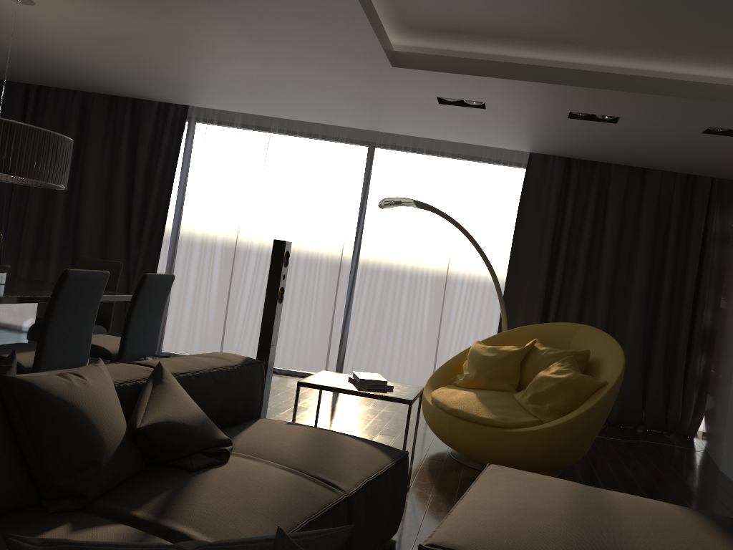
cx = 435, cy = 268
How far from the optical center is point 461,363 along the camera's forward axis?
4.94m

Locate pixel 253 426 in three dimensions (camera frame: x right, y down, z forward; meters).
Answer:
(-0.81, 0.70, 2.78)

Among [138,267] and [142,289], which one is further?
[138,267]

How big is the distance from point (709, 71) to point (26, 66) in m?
5.48

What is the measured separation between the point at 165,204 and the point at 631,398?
16.5 feet

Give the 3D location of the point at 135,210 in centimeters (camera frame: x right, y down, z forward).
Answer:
(-300, -58, 630)

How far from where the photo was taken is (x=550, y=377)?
13.3 feet

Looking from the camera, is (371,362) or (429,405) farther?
(371,362)

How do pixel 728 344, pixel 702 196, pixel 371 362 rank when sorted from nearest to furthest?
1. pixel 728 344
2. pixel 702 196
3. pixel 371 362

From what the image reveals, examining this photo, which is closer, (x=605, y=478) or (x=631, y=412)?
(x=605, y=478)

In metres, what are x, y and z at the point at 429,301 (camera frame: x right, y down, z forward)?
(-0.06, 0.33, 6.46)

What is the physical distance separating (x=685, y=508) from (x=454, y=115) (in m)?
3.44

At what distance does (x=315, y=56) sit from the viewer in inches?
161

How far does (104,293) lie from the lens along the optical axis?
434cm

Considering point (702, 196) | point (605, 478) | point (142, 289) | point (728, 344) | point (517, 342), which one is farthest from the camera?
point (702, 196)

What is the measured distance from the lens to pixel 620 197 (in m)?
6.02

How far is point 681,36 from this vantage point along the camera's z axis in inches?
136

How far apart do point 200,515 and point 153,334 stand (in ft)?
8.81

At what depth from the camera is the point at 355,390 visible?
10.4 ft

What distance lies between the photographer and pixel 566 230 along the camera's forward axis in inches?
238

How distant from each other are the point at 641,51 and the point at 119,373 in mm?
3233

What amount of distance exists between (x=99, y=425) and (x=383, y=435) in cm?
294

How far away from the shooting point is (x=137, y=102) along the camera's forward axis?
251 inches
